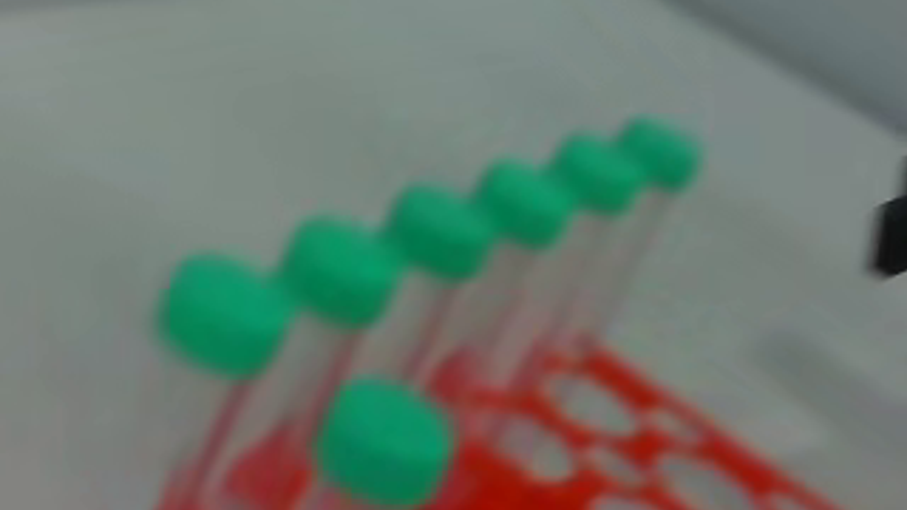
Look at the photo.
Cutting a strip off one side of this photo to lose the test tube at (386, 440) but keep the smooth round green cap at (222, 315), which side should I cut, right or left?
right
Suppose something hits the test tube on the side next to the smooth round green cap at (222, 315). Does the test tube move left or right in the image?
right
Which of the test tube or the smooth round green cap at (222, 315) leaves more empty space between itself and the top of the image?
the test tube
